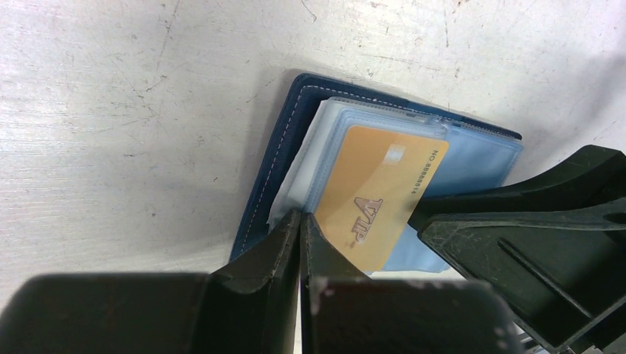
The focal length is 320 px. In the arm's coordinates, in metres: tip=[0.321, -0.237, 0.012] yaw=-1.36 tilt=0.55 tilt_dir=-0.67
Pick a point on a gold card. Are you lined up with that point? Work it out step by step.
Gold card: at (387, 161)
Going straight down, the gripper lands at: (295, 210)
Gap right in the picture ≈ 0.038 m
Gap up in the picture ≈ 0.027 m
Picture right, in the arm's axes = (cos(yaw), sin(yaw)) = (cos(-1.36), sin(-1.36)) = (0.209, -0.978)
Picture up, in the arm's axes = (-sin(yaw), cos(yaw)) = (0.978, 0.209)
Move = gap right × picture right + gap up × picture up = 0.038 × (0.209, -0.978) + 0.027 × (0.978, 0.209) = (0.034, -0.032) m
Goal = tip + move = (0.321, -0.237) + (0.034, -0.032) = (0.355, -0.269) m
Distance to move = √(0.034² + (-0.032)²) = 0.047 m
Lined up (within 0.02 m)? 0.047 ≥ 0.02, so no
